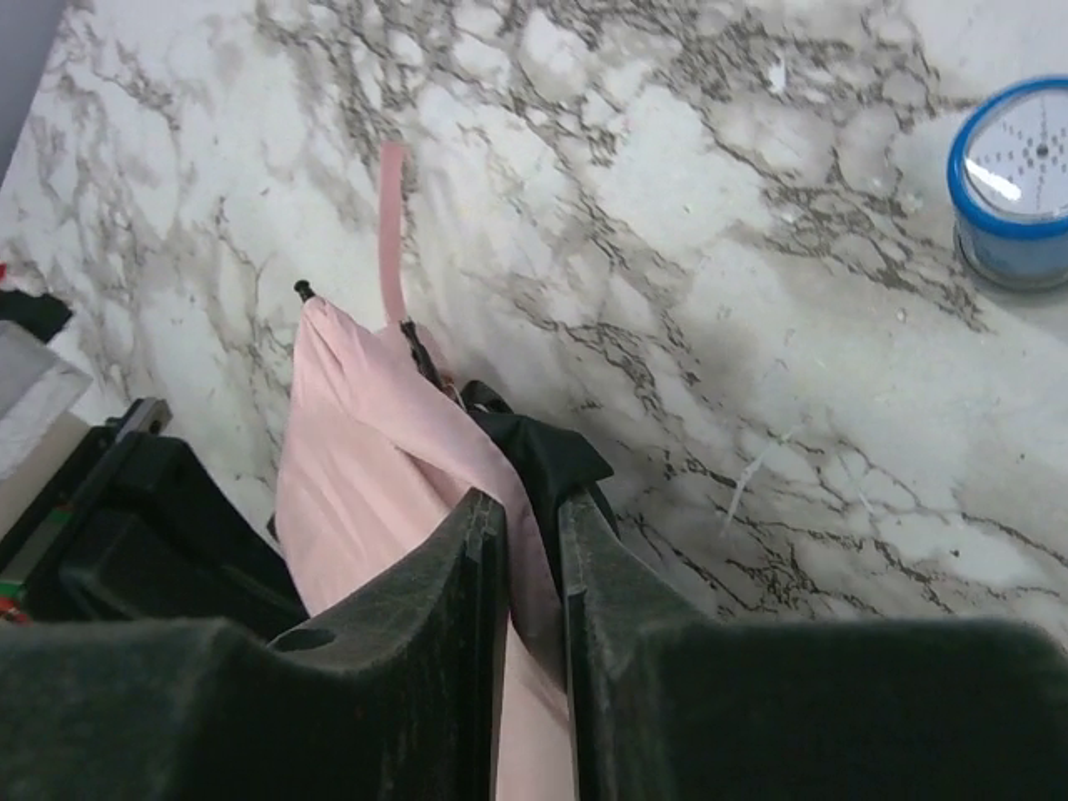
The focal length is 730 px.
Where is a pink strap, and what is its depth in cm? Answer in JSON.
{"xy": [394, 154], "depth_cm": 29.3}
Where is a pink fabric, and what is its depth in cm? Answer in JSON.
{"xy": [389, 451], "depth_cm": 17.7}
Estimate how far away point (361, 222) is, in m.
0.303
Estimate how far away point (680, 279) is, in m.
0.223
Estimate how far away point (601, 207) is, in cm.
24.0
